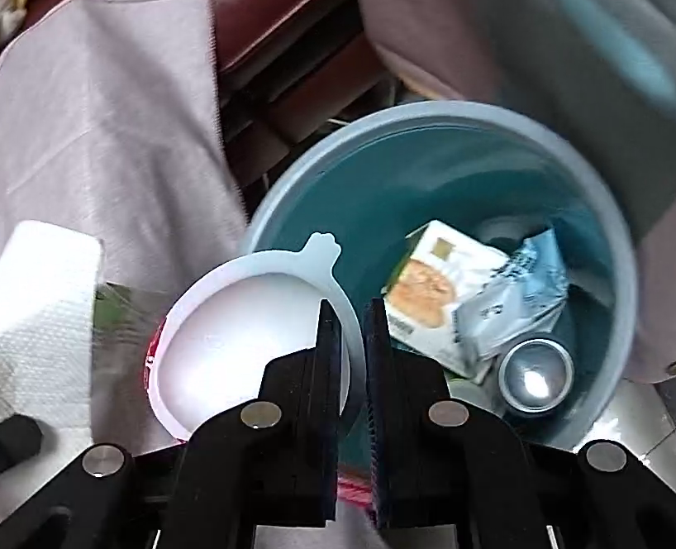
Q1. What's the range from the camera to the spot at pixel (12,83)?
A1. Estimated at 43.4 centimeters.

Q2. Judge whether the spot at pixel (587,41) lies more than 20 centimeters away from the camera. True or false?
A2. false

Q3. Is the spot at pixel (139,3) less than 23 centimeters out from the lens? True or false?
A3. false

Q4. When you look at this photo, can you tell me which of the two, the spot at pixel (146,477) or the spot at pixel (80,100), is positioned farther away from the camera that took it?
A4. The spot at pixel (80,100), by depth.

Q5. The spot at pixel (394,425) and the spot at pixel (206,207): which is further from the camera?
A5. The spot at pixel (206,207).

